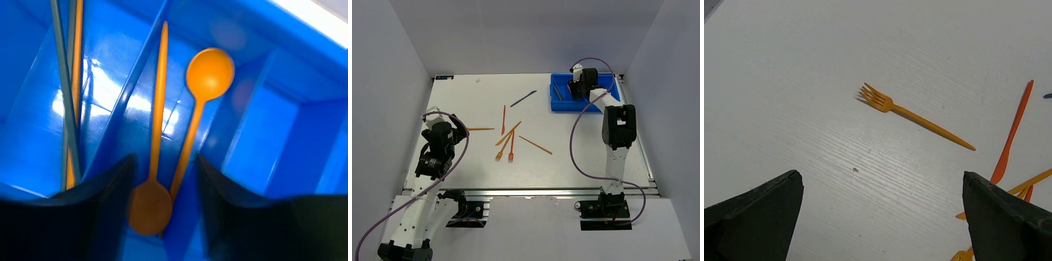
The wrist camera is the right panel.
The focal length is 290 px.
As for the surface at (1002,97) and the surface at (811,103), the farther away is the surface at (1002,97).
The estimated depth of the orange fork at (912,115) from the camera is 391 mm.
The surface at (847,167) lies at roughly 359 mm from the camera.
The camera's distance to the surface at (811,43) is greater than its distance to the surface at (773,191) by 280 mm.
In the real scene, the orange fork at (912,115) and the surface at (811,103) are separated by 132 mm, point to point.
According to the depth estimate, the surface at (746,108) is 356 mm from the camera.
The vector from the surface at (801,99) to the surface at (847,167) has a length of 104 mm.
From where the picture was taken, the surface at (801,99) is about 372 mm away.
